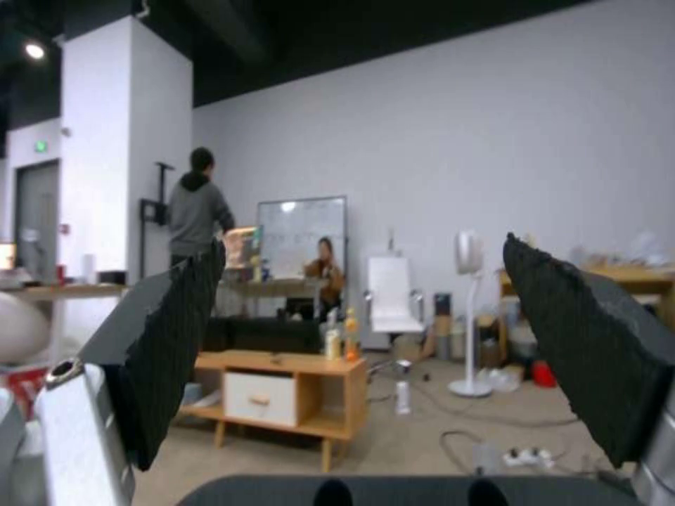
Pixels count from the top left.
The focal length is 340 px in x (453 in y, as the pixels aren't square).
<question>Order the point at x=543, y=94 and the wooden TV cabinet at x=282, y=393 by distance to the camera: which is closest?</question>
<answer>The wooden TV cabinet at x=282, y=393 is closer to the camera.</answer>
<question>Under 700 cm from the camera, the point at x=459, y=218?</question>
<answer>yes</answer>
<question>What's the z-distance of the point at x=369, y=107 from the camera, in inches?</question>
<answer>It's 192.1 in away.</answer>
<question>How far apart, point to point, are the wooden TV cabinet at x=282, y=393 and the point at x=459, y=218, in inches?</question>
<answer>They're about 130.5 in apart.</answer>
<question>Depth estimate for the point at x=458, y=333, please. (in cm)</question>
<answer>About 380.9 cm from the camera.</answer>
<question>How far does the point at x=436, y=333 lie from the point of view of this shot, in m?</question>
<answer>It's 3.970 m away.</answer>
